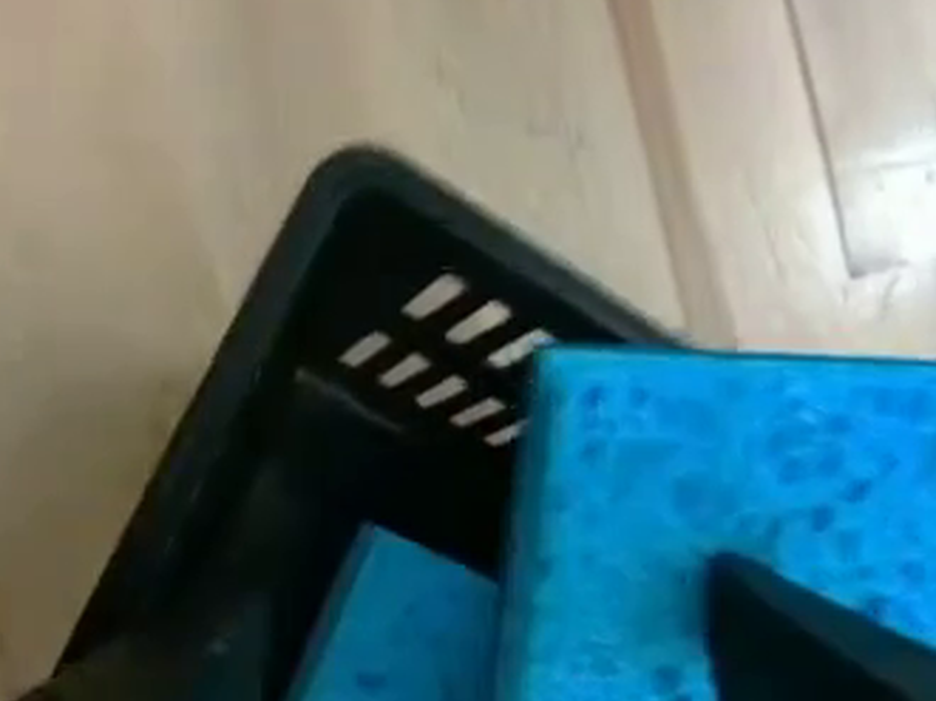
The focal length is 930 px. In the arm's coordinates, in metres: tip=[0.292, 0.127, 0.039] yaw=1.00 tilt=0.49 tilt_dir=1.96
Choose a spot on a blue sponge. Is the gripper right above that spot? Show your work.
Blue sponge: at (846, 466)
Where the gripper would land: (507, 621)
Offset right in the picture ~ 0.030 m
Offset up in the picture ~ 0.018 m
Picture right, in the arm's axes = (cos(yaw), sin(yaw)) = (cos(1.00), sin(1.00)) = (0.540, 0.841)
Picture up, in the arm's axes = (-sin(yaw), cos(yaw)) = (-0.841, 0.540)
Move = offset right * picture right + offset up * picture up = 0.030 * (0.540, 0.841) + 0.018 * (-0.841, 0.540) = (0.001, 0.035) m
Goal = tip + move = (0.292, 0.127) + (0.001, 0.035) = (0.293, 0.162) m
Length of the move = sqrt(0.001**2 + 0.035**2) = 0.035 m
Lined up (within 0.02 m)? 0.035 >= 0.02, so no
